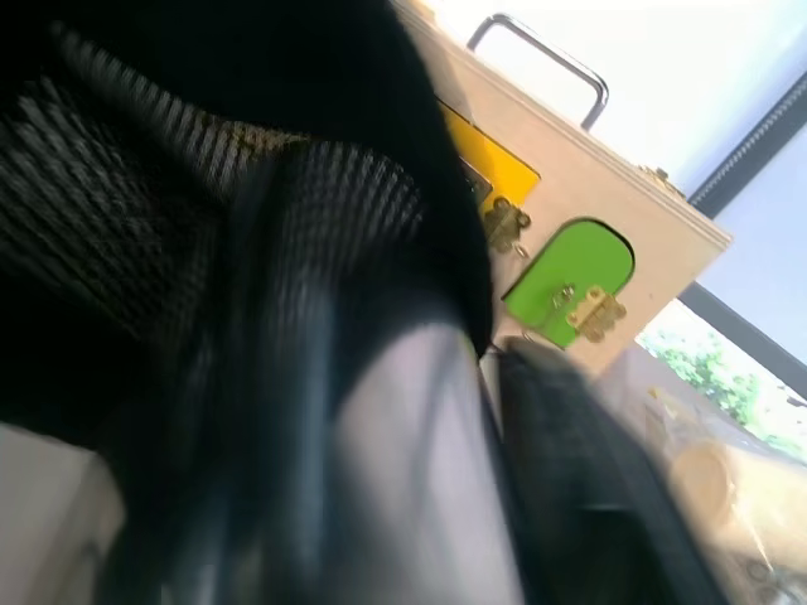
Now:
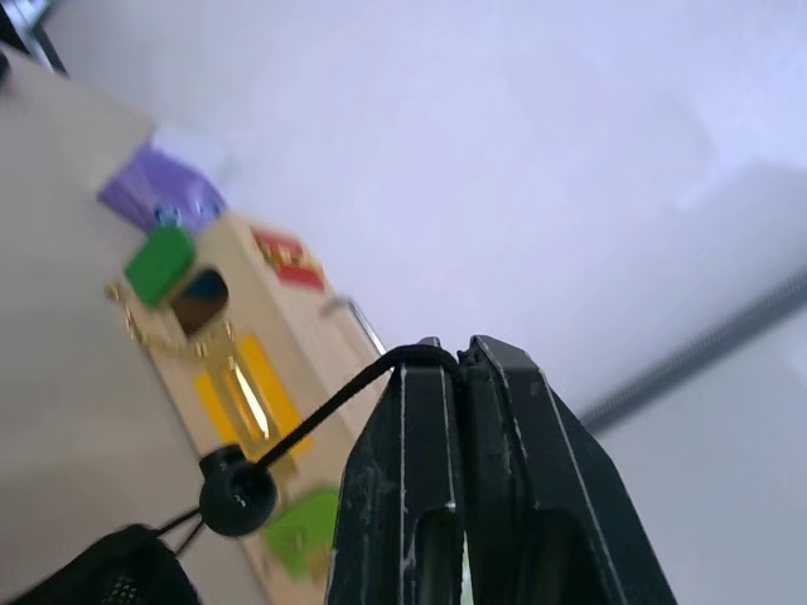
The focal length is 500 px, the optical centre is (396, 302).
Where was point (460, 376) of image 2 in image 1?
on the gripper
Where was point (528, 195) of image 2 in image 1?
out of view
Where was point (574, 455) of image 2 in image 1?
on the gripper
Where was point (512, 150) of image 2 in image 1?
out of view
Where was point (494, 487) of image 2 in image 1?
on the gripper
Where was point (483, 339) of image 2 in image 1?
on the gripper
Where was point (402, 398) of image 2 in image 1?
on the gripper
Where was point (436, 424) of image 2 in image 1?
on the gripper
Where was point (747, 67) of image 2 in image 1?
out of view
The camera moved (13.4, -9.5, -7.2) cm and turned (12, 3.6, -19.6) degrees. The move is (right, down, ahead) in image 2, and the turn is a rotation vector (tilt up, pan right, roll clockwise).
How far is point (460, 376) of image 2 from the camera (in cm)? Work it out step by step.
Match in image 1: it moves with the camera, so can't triangulate
Estimated depth ~ 8.1 cm
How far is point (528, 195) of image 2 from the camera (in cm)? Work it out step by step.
Match in image 1: out of view, so can't triangulate
Estimated depth ~ 63.3 cm
